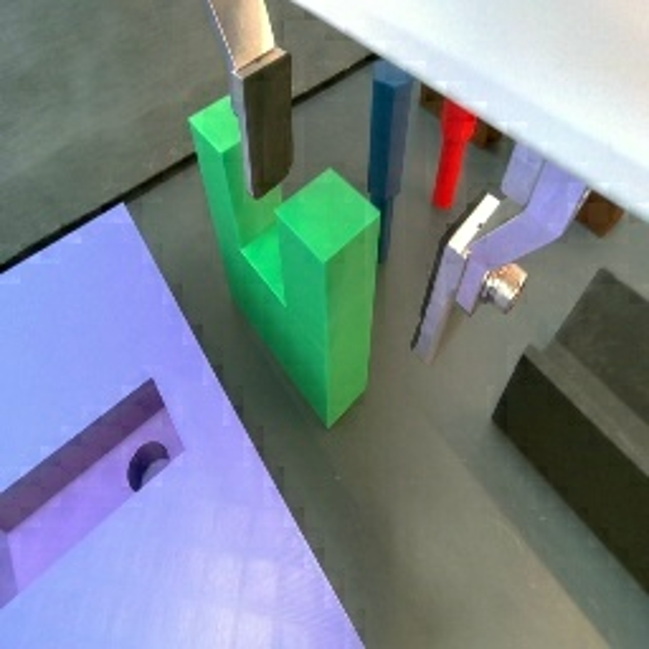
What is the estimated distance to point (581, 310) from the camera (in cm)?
22.7

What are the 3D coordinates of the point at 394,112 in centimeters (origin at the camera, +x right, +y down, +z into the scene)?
(4.0, -8.4, 20.7)

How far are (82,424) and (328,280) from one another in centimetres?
11.5

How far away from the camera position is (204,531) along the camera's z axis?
0.146 metres

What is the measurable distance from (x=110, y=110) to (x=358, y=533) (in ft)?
0.962

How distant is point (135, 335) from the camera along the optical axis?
0.620 feet

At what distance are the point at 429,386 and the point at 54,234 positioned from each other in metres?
0.286

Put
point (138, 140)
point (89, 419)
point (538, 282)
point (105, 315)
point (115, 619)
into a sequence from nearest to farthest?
point (115, 619) → point (89, 419) → point (105, 315) → point (538, 282) → point (138, 140)

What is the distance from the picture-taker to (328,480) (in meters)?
0.209

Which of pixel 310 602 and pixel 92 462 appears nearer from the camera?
pixel 310 602

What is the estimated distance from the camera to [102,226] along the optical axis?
22.5 cm

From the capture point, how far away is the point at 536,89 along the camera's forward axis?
63 millimetres

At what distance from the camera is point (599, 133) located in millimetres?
60

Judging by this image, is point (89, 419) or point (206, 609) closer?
point (206, 609)

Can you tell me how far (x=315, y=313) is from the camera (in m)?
0.168

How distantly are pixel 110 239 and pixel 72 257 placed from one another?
21 millimetres

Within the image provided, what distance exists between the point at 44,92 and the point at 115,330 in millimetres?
190

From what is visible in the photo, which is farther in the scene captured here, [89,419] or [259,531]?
[89,419]

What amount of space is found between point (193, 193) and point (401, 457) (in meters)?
0.226

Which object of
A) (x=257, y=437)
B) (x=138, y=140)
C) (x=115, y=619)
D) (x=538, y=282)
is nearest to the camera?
(x=115, y=619)

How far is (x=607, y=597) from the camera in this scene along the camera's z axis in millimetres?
179

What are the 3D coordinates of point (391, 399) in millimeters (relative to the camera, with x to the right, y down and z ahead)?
(43, 31, 230)

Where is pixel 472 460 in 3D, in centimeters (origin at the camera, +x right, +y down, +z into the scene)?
(8.3, 5.3, 21.1)
